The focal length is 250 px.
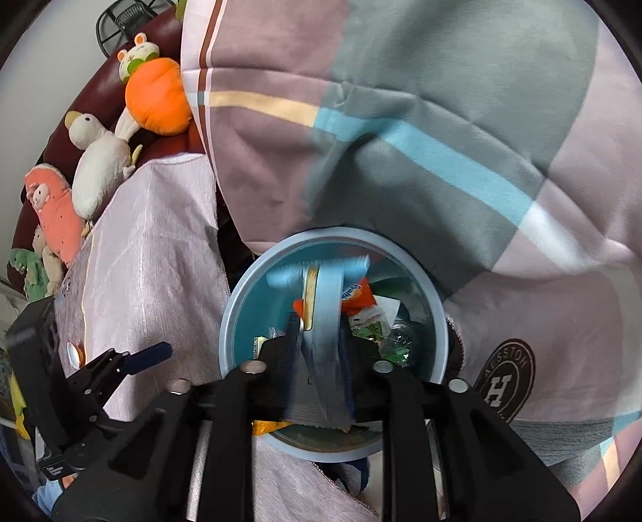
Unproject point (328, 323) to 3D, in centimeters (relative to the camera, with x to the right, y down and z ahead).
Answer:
(0.5, 2.9, 11.0)

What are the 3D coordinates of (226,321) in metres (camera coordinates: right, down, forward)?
(-0.103, 0.071, 0.259)

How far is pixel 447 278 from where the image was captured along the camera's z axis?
6.77 inches

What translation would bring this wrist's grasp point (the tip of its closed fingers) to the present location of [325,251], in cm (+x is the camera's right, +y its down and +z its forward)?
(0.7, -4.5, 14.6)

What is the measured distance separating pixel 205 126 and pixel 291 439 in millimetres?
321

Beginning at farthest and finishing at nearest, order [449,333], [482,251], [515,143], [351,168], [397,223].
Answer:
[449,333], [397,223], [351,168], [482,251], [515,143]

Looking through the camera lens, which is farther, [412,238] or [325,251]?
[325,251]

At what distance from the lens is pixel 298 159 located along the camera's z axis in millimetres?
180

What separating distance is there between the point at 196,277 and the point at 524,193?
37.5 cm

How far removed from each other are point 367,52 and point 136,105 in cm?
88.0

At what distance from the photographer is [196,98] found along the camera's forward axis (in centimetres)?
18.4

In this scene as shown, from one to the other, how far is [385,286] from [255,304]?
0.528 ft

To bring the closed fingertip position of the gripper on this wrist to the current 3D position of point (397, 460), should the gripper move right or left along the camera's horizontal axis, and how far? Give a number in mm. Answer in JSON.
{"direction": "right", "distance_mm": 17}

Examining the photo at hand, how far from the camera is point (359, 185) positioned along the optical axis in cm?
15.1

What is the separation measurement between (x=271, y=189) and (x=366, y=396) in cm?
22.6

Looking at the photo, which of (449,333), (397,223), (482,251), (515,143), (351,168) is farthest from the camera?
(449,333)

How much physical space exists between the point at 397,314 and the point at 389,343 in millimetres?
50

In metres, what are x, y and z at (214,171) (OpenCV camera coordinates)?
(-0.113, -0.096, 0.240)

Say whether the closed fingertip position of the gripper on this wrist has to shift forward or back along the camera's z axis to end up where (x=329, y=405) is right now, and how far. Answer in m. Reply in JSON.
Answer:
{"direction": "back", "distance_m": 0.030}

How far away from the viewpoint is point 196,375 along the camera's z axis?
0.738 ft

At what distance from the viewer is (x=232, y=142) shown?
215mm

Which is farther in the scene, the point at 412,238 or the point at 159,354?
the point at 159,354

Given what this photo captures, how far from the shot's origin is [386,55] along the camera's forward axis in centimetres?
8.3

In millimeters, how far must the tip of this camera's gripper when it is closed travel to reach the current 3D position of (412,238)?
91

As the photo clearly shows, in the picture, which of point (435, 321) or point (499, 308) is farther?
point (435, 321)

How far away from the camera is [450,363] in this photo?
21.8 cm

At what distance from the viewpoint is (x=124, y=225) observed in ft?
1.096
